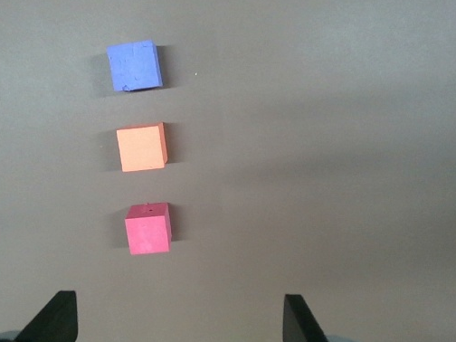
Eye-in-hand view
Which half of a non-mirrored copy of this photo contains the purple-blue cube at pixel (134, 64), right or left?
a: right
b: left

b

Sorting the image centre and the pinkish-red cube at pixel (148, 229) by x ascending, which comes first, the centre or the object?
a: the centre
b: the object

b

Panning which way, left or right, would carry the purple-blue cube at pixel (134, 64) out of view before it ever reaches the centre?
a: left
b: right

b

